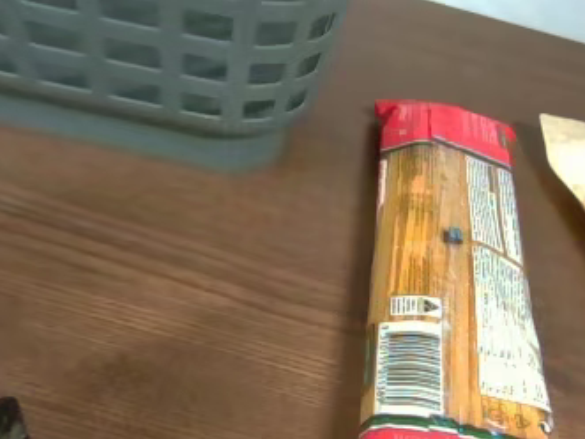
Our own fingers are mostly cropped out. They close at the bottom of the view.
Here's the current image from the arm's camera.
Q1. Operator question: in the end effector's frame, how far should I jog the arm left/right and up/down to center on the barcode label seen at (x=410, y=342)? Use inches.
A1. The in-plane displacement from the gripper axis to the barcode label seen at (x=410, y=342) amounts to 1.6 inches to the right and 3.0 inches down.

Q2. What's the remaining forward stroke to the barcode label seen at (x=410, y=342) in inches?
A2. Measured along the approach axis, the fingertips are short of the barcode label seen at (x=410, y=342) by 4.9 inches.

